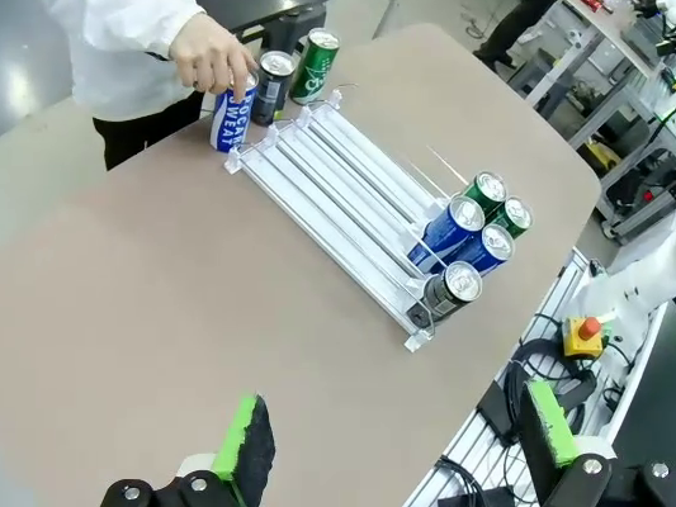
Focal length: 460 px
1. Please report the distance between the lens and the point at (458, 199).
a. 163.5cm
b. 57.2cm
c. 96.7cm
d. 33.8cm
b
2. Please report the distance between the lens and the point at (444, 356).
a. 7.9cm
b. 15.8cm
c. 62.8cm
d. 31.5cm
c
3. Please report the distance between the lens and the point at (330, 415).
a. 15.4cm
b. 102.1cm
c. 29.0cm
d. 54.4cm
d
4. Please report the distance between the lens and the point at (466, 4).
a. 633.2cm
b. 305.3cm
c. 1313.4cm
b
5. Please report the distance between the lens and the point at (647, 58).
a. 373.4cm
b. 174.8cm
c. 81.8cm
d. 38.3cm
b
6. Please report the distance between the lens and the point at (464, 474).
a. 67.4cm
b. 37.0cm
a
